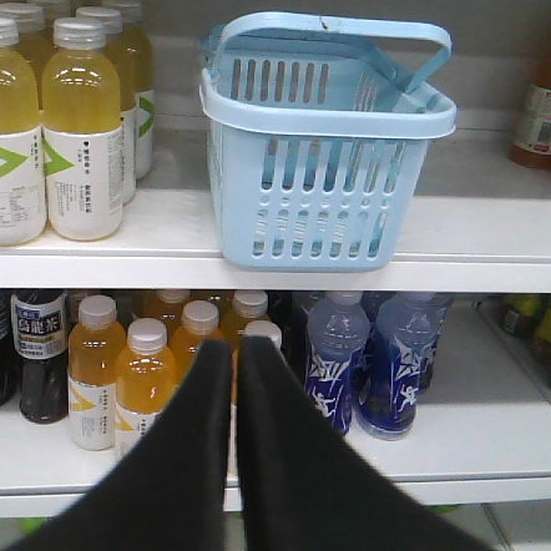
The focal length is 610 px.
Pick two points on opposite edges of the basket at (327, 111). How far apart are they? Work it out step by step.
Actual size ≈ 20.8 cm
Opposite edges: (325, 269), (329, 16)
Apparent size = √((329 - 325)² + (269 - 16)²) = 253 px
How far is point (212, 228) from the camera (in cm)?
59.2
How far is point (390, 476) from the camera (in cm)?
72.3
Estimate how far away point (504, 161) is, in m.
0.832
